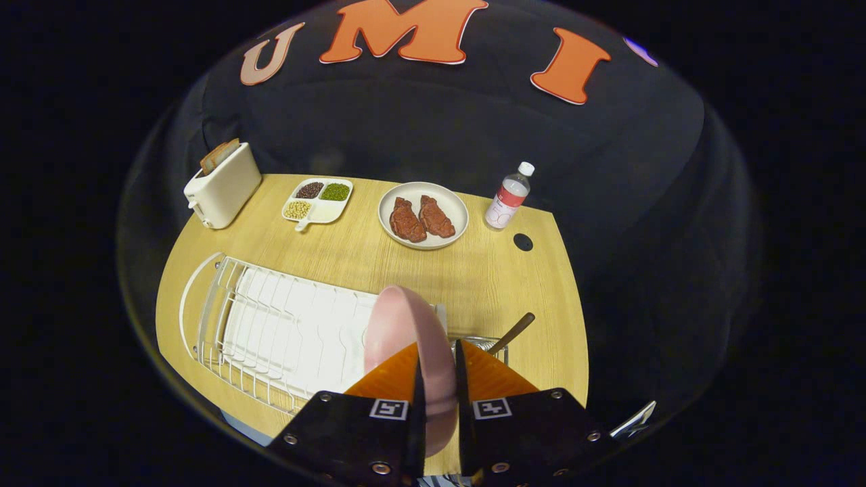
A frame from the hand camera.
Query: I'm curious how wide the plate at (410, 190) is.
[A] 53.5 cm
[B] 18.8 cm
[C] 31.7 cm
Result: [B]
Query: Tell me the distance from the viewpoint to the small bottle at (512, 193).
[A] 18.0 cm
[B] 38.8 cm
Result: [B]
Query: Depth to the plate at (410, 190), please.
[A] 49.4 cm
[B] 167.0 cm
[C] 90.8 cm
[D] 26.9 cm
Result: [A]
